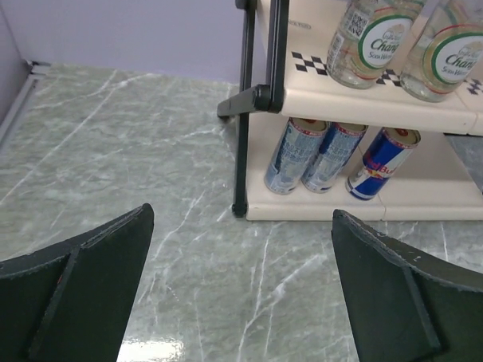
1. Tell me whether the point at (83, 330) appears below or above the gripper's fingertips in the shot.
In the shot, the point at (83, 330) is below the gripper's fingertips.
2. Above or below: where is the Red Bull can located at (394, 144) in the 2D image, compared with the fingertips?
The Red Bull can located at (394, 144) appears above the fingertips in the 2D image.
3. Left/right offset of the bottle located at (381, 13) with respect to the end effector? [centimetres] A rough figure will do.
Looks like 11 centimetres to the right.
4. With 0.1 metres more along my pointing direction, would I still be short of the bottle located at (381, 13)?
yes
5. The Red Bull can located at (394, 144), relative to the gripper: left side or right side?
The answer is right.
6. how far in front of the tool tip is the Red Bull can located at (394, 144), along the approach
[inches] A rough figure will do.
Approximately 9 inches.
